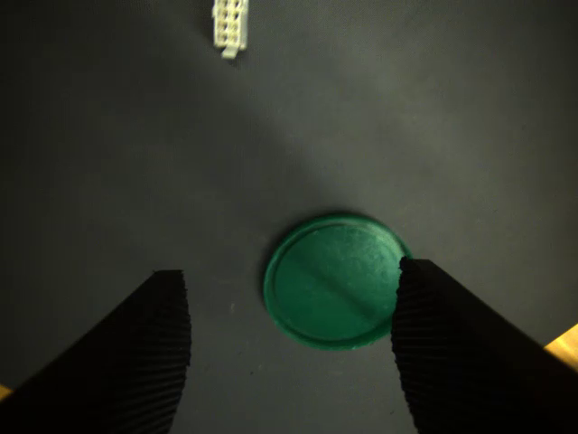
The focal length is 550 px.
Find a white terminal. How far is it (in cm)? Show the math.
Pixel: (229, 13)
Edges: (214, 29), (247, 29)
Size in the image = 247 - 214 = 33 px
True size ≈ 1.3 cm
Depth = focal length * true size / size in the image = 550 * 1.3 / 33 = 21.7 cm
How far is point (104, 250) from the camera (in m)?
0.266
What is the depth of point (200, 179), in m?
0.256
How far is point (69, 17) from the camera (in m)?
0.226
